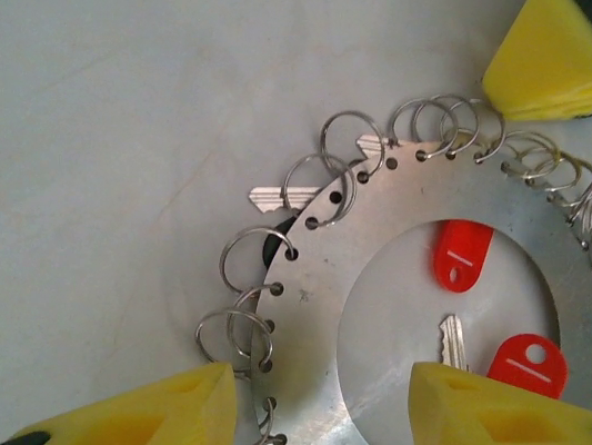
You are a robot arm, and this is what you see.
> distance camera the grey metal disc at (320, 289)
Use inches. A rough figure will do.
6 inches.
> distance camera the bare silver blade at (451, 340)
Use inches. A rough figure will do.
6 inches.
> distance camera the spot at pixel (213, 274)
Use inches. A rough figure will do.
5 inches.
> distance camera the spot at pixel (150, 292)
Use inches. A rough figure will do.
5 inches.
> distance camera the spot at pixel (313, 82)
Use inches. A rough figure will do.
6 inches.
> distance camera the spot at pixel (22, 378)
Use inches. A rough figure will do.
5 inches.
